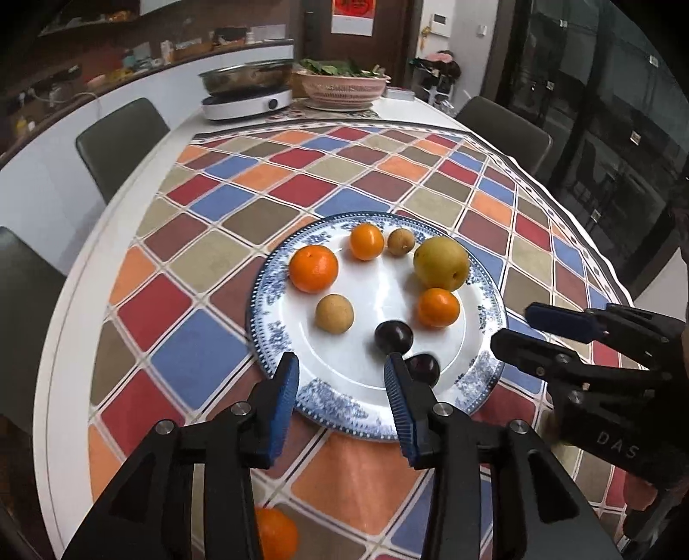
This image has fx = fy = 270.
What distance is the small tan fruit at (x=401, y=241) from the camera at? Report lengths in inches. 9.4
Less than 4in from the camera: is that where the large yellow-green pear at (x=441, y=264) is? no
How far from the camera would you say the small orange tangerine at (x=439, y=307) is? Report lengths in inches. 7.4
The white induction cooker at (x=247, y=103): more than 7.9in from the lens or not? yes
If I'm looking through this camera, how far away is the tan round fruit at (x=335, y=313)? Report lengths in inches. 7.3
